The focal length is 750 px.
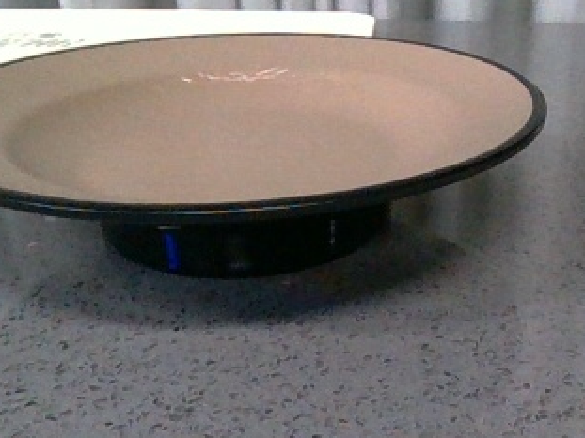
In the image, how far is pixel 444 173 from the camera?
0.714 feet

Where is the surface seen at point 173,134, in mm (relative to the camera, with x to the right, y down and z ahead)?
(-50, -36, 342)

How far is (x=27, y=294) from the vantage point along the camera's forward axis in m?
0.26

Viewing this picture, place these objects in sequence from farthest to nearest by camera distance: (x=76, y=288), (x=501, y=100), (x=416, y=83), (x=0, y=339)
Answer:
(x=416, y=83) > (x=501, y=100) > (x=76, y=288) > (x=0, y=339)

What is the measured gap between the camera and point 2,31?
0.67 meters

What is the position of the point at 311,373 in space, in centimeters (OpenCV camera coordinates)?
(0.5, 4.2, 20.2)

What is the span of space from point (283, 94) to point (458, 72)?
84 millimetres

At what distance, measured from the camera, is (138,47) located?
36.8 centimetres

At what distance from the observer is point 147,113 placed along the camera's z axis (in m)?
0.35

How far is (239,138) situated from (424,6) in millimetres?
454

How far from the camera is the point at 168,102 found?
358 mm

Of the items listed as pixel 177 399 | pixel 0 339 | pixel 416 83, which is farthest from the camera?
pixel 416 83

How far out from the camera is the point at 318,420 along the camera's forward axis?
0.18m

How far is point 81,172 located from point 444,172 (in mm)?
151

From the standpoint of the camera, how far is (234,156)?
1.063 ft

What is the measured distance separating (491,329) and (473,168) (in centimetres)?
4.9

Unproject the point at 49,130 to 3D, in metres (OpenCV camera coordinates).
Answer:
(-0.094, -0.034, 0.317)

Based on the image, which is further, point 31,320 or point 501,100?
point 501,100

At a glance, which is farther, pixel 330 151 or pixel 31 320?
pixel 330 151

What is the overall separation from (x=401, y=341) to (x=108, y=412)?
82 millimetres

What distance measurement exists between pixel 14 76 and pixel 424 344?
0.21m

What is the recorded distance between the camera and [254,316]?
232 millimetres

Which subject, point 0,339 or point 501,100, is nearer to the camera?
point 0,339
